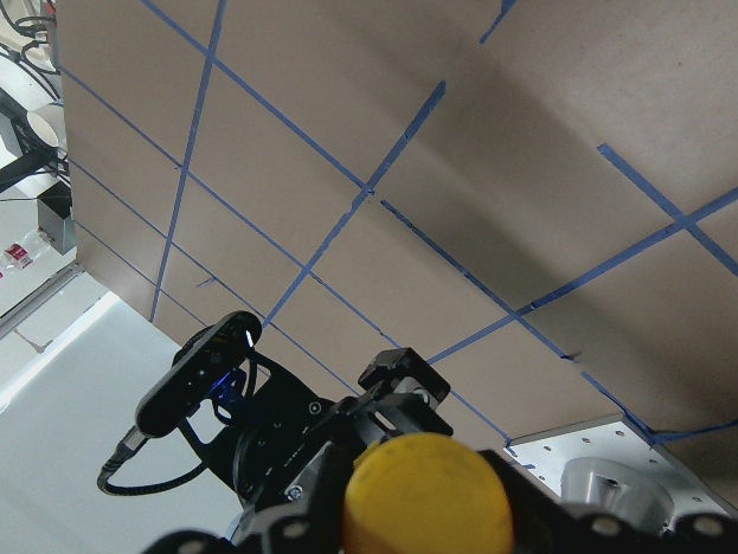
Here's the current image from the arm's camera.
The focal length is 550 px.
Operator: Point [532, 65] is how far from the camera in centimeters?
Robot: 45.1
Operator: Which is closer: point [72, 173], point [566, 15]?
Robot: point [566, 15]
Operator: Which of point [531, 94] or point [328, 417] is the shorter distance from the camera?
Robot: point [328, 417]
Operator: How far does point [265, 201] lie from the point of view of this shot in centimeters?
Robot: 77.8
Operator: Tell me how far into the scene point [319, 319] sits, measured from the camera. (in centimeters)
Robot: 93.0
